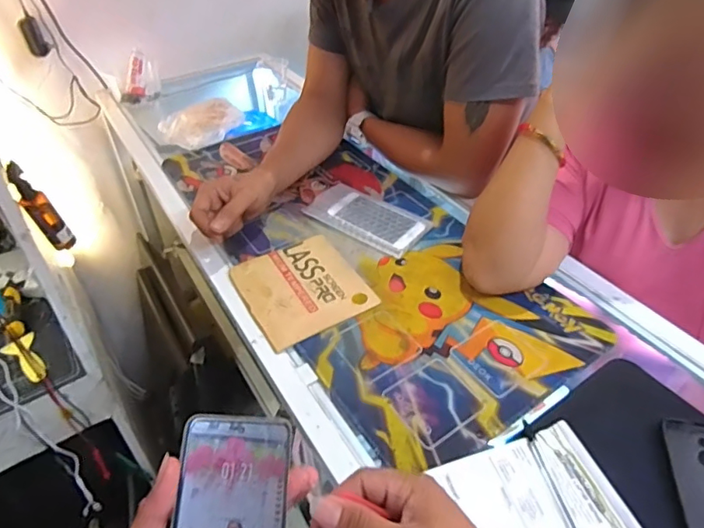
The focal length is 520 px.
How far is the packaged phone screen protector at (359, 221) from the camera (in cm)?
75.2
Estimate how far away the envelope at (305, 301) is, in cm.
65.5
